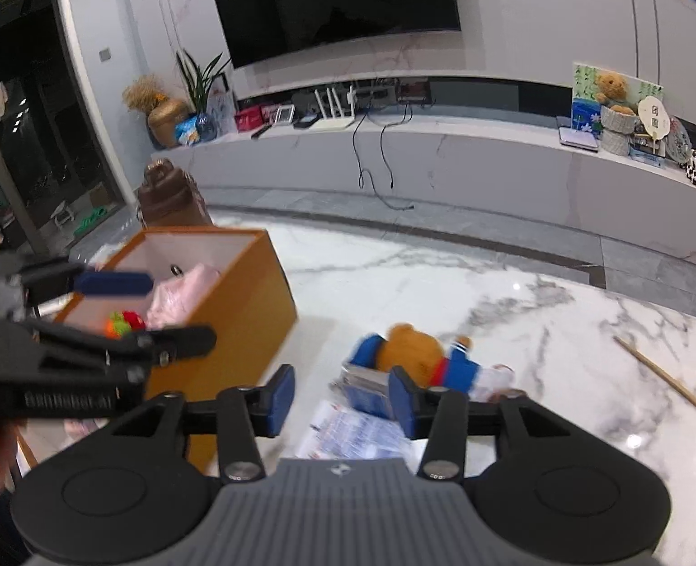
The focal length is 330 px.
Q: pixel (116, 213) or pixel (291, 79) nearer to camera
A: Depth-wise, of pixel (116, 213) and pixel (291, 79), the nearer is pixel (291, 79).
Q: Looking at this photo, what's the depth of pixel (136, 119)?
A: From where the picture was taken, pixel (136, 119) is about 2.08 meters away.
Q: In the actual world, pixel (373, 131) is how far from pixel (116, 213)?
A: The direct distance between pixel (373, 131) and pixel (116, 213) works out to 2.21 meters.
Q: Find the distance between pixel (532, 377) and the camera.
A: The distance from the camera to pixel (532, 377) is 0.27 meters.
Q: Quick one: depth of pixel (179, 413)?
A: The image puts pixel (179, 413) at a depth of 0.08 meters.
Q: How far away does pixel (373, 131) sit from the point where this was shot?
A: Pixel (373, 131) is at a depth of 1.26 meters.
